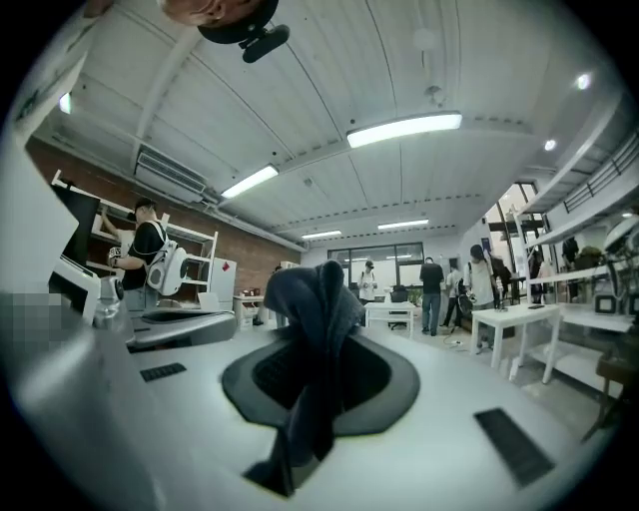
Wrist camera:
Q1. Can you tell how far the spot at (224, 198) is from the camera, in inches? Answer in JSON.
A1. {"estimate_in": 111.6}

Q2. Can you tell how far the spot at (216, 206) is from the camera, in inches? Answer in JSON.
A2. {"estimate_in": 110.8}

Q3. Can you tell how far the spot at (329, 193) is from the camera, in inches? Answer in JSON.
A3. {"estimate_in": 115.8}

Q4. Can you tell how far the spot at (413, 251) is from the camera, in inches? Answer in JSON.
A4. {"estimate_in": 182.7}

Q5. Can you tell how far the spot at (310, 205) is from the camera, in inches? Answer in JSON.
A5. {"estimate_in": 134.3}

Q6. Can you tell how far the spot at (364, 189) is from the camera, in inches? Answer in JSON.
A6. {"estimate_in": 108.2}

